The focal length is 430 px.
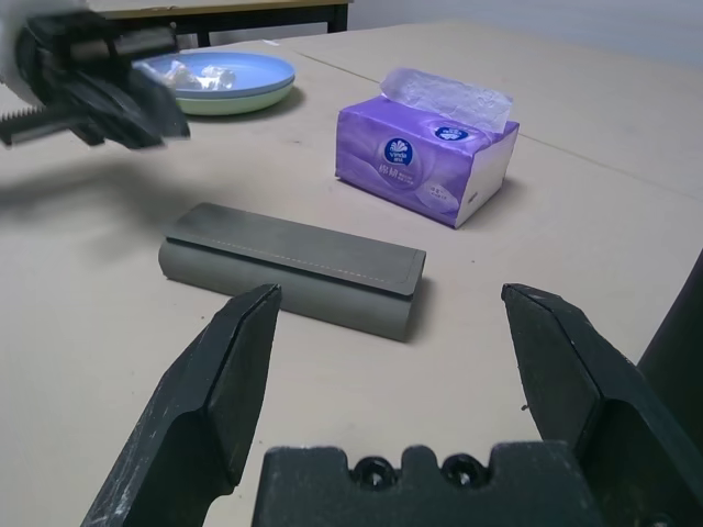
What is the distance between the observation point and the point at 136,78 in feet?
0.791

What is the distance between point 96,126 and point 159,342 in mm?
136

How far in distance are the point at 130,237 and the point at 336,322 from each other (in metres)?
0.161

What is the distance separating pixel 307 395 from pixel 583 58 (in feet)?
3.264

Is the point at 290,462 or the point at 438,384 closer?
the point at 290,462

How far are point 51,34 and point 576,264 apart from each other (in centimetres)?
34.7

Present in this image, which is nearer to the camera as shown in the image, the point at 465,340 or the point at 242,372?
the point at 242,372

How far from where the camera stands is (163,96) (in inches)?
9.15

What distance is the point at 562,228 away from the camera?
0.342 metres

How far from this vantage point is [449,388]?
0.704 feet

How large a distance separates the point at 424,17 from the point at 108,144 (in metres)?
1.368

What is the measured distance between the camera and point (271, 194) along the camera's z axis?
1.171 ft

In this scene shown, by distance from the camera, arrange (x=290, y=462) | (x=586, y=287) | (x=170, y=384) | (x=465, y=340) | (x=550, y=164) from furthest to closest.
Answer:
1. (x=550, y=164)
2. (x=586, y=287)
3. (x=465, y=340)
4. (x=170, y=384)
5. (x=290, y=462)

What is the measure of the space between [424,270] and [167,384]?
0.226m

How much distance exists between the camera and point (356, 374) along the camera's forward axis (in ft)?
0.713

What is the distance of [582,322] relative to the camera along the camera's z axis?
0.312 feet

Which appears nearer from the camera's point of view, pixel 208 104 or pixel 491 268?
pixel 491 268

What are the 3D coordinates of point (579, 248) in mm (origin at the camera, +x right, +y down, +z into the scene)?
(174, -11, 321)

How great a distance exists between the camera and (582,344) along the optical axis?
3.49 inches

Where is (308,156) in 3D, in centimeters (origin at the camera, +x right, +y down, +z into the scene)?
(-3.6, -10.4, 42.2)

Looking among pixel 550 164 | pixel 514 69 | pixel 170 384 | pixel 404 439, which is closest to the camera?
pixel 170 384

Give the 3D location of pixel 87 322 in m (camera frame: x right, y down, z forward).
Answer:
(-0.139, 0.032, 0.232)

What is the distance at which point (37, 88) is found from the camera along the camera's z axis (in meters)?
0.251
